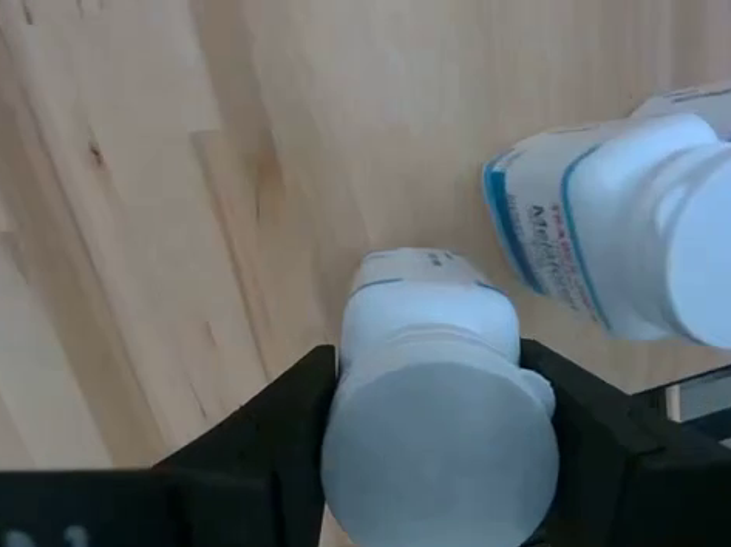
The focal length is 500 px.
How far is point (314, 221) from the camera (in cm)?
16.1
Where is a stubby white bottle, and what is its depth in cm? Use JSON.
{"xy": [438, 441], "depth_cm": 7.3}
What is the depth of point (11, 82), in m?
0.266
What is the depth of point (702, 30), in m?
0.164
